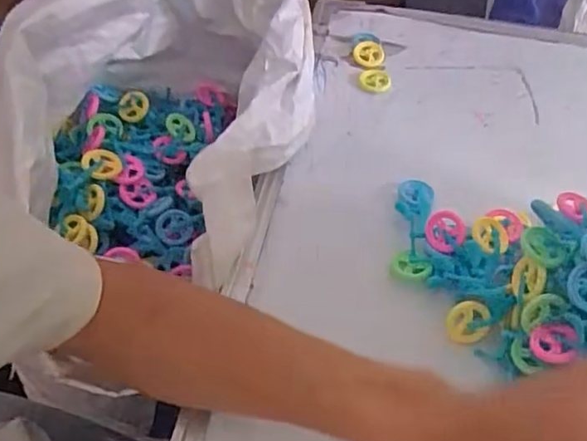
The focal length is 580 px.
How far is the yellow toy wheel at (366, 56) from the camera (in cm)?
58.3
